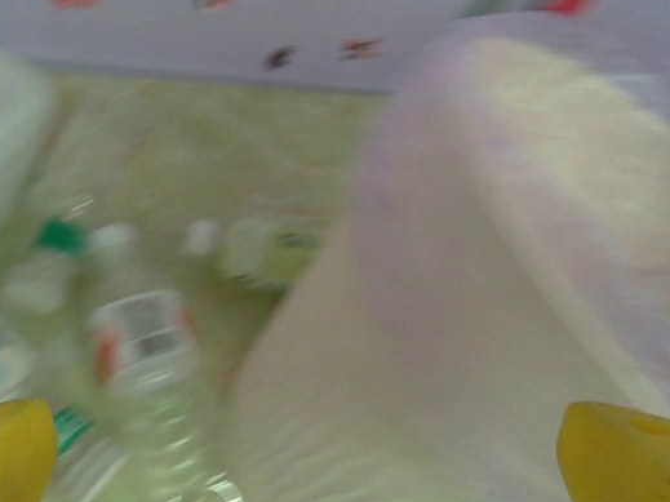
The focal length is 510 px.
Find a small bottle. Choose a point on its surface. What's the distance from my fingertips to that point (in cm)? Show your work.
Where the fingertips would meet: pixel (305, 395), depth ~ 9.5 cm
Small bottle: pixel (36, 285), depth ~ 33.9 cm
Forward = object depth - fingertip depth = 33.9 - 9.5 = 24.4 cm
Right of the fingertips ~ -17.8 cm
Down from the fingertips ~ 0.3 cm
Straight-line distance = sqrt(forward**2 + right**2 + down**2) = sqrt(24.4**2 + (-17.8)**2 + 0.3**2) = 30.2 cm
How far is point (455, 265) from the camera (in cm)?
16.6
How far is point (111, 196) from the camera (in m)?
0.46
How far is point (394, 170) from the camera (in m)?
0.19
